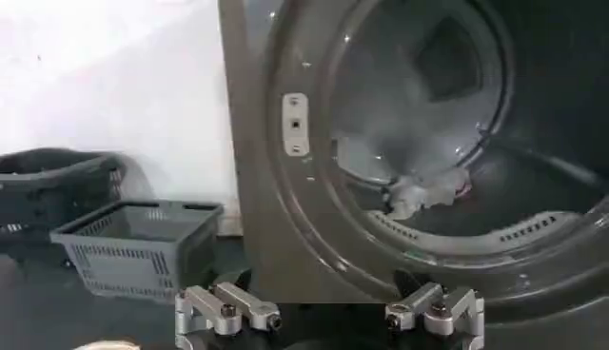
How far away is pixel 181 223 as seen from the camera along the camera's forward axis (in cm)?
5.5

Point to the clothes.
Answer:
(423, 193)
